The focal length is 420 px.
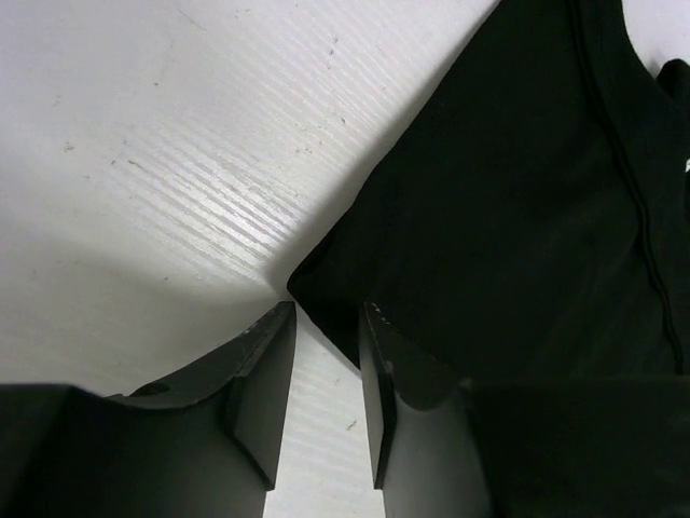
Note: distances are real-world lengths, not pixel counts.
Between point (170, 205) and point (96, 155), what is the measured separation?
2.3 cm

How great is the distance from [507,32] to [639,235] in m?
0.163

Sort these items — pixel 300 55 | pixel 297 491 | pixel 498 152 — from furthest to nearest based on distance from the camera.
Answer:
pixel 498 152 → pixel 297 491 → pixel 300 55

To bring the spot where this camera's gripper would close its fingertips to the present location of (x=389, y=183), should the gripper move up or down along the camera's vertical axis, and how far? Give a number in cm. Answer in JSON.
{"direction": "up", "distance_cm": 4.9}

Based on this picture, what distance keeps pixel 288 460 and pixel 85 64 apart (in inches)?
5.82

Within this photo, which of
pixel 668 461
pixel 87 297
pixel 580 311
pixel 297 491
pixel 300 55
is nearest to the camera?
pixel 668 461

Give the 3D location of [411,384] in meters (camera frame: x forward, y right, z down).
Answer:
(0.074, 0.013, 0.021)

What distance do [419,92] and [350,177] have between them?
1.97 inches

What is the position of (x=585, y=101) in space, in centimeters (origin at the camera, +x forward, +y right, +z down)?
(23.3, 14.0, -9.1)

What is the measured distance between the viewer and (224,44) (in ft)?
0.424

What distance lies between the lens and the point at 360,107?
15.9cm

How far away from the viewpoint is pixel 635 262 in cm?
27.2

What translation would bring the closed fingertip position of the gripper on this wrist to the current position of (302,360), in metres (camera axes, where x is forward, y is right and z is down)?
(0.011, -0.008, 0.020)

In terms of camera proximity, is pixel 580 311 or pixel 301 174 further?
pixel 580 311

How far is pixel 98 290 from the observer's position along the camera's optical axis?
12.0 cm

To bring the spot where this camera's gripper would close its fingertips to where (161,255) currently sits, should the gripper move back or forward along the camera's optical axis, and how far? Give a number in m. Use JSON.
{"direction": "back", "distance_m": 0.022}

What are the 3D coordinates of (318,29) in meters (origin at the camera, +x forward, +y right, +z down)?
(0.145, -0.006, -0.082)

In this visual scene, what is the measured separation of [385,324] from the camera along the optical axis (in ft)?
0.383

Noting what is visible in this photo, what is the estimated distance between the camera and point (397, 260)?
0.563ft

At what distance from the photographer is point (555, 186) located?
0.224 meters

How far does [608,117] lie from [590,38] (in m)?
0.045

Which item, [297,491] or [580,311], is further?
[580,311]

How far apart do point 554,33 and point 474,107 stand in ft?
0.237

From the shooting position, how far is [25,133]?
106mm

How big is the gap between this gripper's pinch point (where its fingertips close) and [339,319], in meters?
0.014

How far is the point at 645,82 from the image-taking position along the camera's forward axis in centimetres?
25.0

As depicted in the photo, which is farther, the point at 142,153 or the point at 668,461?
the point at 142,153
